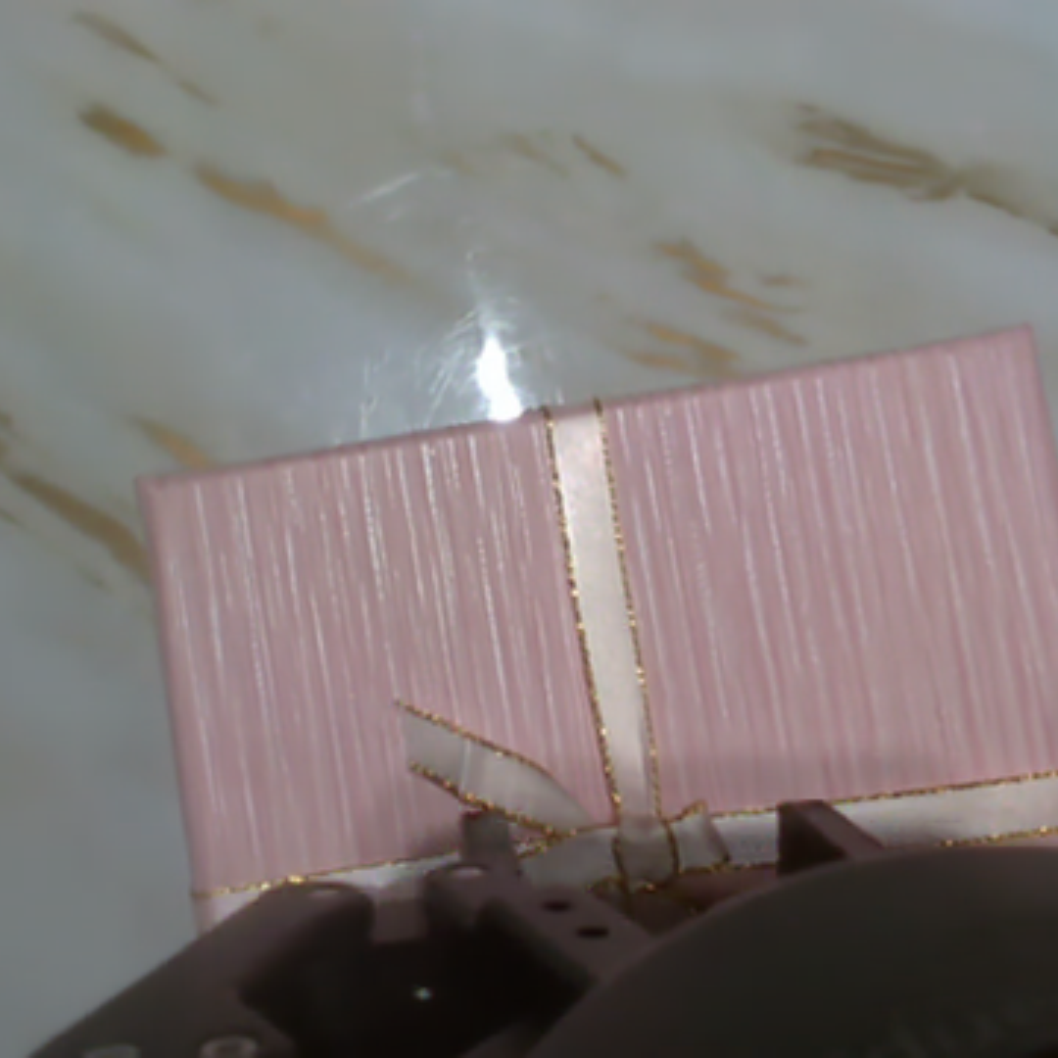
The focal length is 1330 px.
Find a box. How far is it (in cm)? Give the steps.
Location: (624, 618)
Endpoints: (602, 404), (667, 887)
Size in the image = sqrt((667 - 602)^2 + (887 - 404)^2) = 487 px
Physical size: about 7.8 cm
Depth = focal length * physical size / size in the image = 1330 * 7.8 / 487 = 21.3 cm
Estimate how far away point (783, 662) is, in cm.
21.5
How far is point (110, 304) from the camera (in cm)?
29.9
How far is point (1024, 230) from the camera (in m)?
0.295
